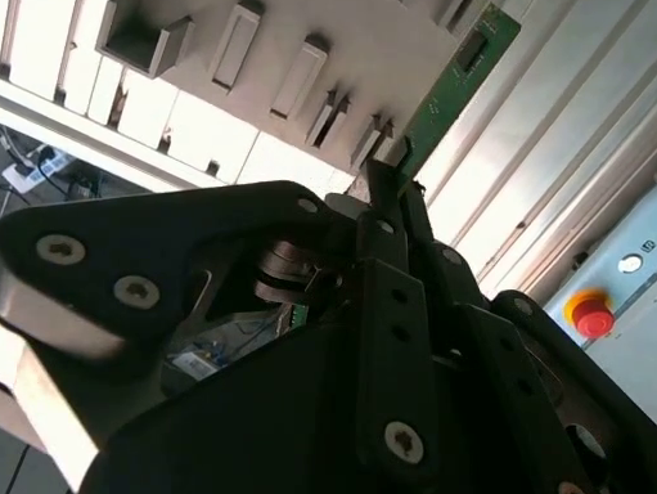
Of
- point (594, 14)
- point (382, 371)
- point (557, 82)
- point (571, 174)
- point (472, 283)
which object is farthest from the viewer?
point (571, 174)

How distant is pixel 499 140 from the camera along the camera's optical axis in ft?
1.198

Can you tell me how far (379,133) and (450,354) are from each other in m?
0.263

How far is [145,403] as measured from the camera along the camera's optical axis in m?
0.073

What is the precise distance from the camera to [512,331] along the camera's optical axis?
10.1cm

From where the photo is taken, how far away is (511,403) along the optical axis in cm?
8.1

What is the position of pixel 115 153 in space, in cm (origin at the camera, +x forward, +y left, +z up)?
(40.0, 16.5, 7.3)

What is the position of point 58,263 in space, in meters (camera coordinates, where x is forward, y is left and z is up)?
(0.075, 0.039, -0.002)

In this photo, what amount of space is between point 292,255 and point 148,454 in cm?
5.9

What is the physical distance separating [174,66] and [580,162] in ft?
0.988

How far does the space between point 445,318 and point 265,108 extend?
0.282 metres

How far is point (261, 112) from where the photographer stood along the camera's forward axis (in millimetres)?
361

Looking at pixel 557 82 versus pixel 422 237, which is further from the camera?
pixel 557 82

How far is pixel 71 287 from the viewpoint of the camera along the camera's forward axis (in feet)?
0.236

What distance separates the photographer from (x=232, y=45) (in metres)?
0.328

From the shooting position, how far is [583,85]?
33.7cm

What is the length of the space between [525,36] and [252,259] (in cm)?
29.3

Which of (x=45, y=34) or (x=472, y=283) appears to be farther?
(x=45, y=34)

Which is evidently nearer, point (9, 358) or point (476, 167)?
point (9, 358)

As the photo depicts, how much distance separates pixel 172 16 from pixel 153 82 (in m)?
0.052

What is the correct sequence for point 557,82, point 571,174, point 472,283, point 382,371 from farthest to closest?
point 571,174, point 557,82, point 472,283, point 382,371

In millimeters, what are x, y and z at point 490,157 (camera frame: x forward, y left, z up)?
(373, -121, 67)

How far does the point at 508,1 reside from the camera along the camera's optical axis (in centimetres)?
31.2
